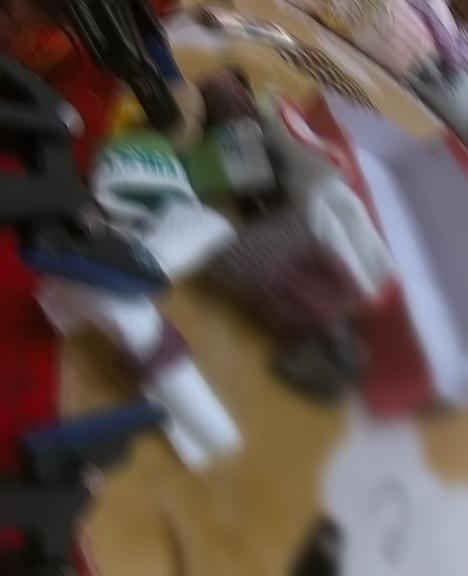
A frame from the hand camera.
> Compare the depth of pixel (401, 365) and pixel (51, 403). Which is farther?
pixel (401, 365)
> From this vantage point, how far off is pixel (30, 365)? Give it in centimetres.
~13.7 cm
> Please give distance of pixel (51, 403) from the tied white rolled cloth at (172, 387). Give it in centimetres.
~5.9 cm
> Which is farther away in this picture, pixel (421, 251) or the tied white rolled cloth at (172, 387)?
pixel (421, 251)
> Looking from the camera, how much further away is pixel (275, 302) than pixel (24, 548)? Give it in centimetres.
~11.4 cm
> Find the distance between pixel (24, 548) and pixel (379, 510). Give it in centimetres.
~19.7 cm
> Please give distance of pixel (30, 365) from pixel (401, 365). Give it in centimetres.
~19.8 cm
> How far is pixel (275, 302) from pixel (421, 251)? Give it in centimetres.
~23.1 cm
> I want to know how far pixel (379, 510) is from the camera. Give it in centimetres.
~16.7 cm
